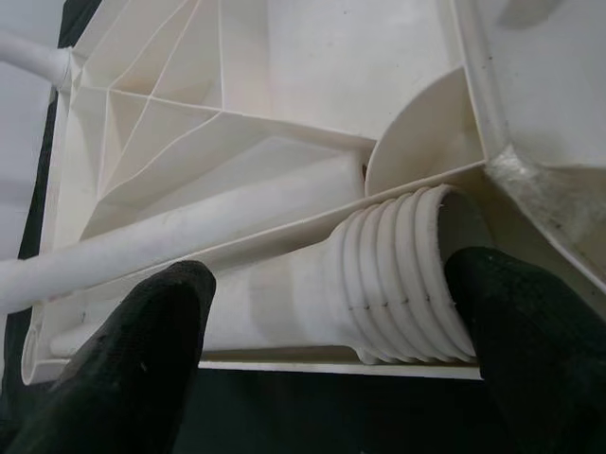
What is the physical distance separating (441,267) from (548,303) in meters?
0.022

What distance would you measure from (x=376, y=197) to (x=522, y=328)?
0.177ft

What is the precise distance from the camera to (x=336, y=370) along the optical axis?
0.115 meters

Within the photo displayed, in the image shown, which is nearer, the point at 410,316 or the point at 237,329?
the point at 410,316

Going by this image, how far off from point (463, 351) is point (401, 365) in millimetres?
19

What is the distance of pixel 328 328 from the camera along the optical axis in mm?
108

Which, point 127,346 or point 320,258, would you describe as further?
point 320,258

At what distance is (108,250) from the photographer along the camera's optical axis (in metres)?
0.185

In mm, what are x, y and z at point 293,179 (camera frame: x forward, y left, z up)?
(142, 5, 17)

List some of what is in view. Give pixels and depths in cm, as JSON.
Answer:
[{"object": "loose leg", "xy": [312, 285], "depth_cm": 11.1}]

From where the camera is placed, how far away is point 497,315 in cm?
7.2

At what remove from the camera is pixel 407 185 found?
101mm

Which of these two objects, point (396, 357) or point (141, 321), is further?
point (396, 357)

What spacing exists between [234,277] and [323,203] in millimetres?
41

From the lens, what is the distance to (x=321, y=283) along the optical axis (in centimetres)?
10.7

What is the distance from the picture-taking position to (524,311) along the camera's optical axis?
0.067 metres

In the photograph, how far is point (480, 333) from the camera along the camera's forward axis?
78 millimetres

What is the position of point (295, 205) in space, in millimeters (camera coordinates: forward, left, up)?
(139, 4, 7)
